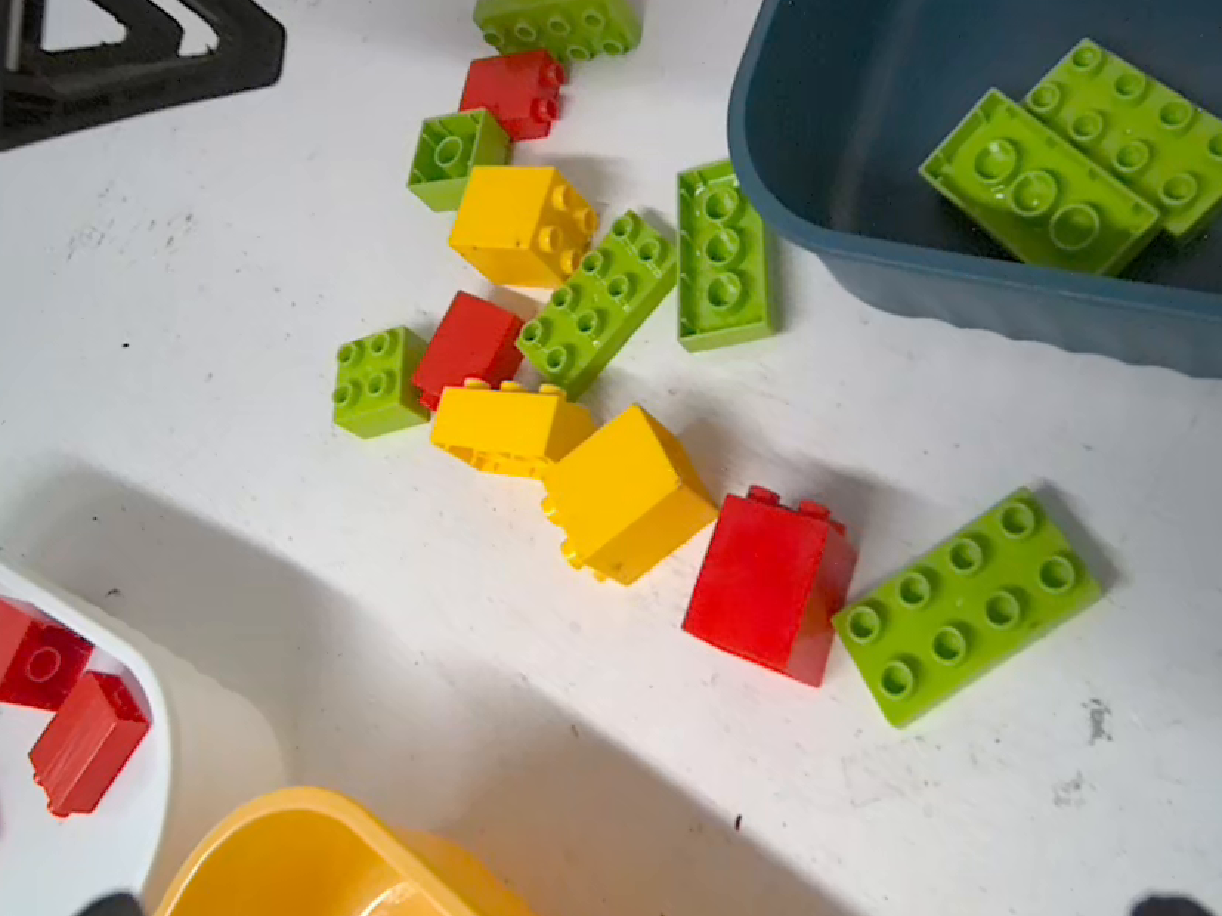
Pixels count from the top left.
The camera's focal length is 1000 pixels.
Operator: If you walked around to the far side and faced the camera, would the green brick seen at (1001, 585) be on your left or right relative to the red lego seen at (783, 554)?
[A] left
[B] right
Robot: [A]
Operator: If the green brick seen at (1001, 585) got shoved away from the red lego seen at (783, 554), would it move to the right from the camera's view?
[A] yes
[B] no
Robot: [A]
